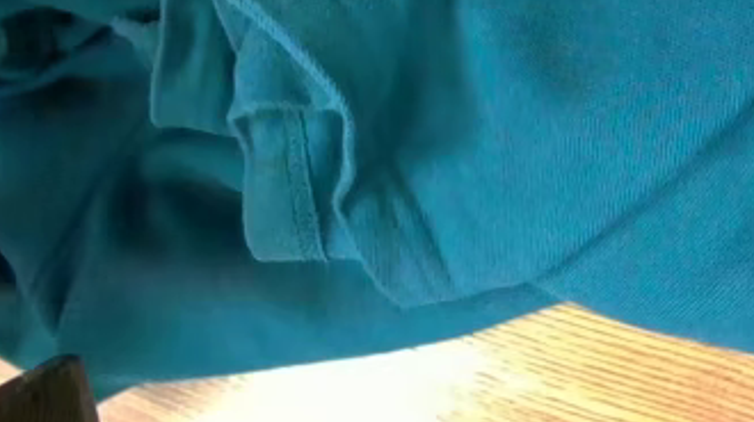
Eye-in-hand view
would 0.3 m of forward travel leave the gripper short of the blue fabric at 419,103 No.
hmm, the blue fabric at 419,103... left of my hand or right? Left.
